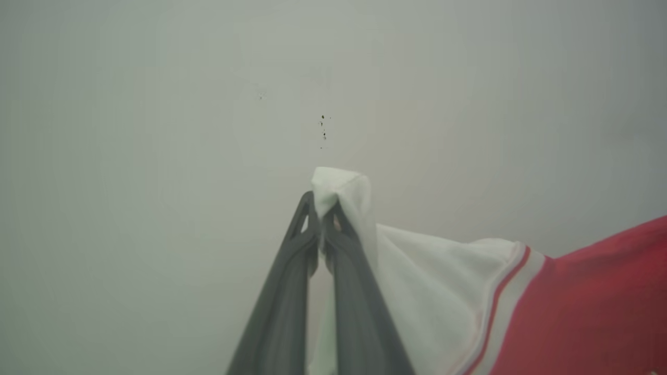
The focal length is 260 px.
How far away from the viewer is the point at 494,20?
1.567ft

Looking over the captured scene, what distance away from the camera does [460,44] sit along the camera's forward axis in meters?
0.481

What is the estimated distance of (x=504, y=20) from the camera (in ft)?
1.572

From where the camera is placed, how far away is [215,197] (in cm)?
44.4

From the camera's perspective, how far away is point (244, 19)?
43.6 centimetres
